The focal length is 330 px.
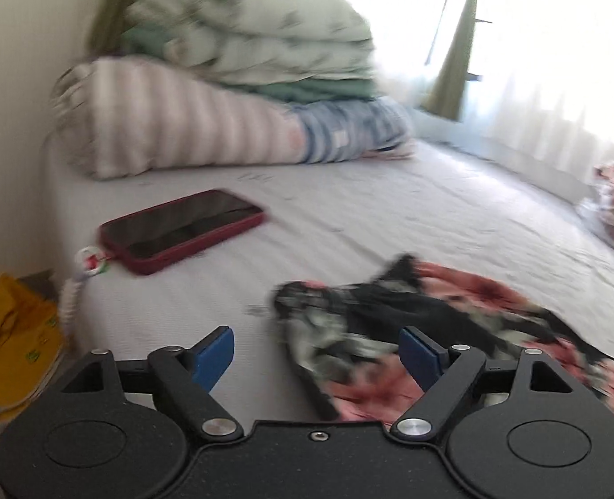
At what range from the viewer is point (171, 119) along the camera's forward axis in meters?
0.366

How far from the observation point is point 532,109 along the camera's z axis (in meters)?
1.252

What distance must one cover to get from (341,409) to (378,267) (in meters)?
0.175

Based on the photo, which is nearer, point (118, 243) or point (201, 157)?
point (118, 243)

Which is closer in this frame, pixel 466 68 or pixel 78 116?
pixel 78 116

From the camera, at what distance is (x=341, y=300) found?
20.1 centimetres

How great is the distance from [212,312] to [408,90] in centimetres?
160.4

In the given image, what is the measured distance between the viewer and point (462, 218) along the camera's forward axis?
525mm

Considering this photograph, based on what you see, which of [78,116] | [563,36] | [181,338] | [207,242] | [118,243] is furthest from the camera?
[563,36]

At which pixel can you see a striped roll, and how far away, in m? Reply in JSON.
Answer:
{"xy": [178, 125], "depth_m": 0.375}

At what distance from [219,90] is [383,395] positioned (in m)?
0.448

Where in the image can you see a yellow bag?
(13,348)

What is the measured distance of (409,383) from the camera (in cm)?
16.7

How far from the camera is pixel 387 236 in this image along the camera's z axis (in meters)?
0.380

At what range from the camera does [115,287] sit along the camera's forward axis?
20.7cm

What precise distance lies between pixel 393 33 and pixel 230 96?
1198 mm

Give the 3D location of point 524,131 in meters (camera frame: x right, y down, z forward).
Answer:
(1.072, -0.586, 1.318)

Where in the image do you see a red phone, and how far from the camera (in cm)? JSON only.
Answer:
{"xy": [182, 230], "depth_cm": 27.4}

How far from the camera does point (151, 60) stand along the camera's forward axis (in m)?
0.379

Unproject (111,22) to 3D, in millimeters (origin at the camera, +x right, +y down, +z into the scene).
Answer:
(-416, -471, 482)
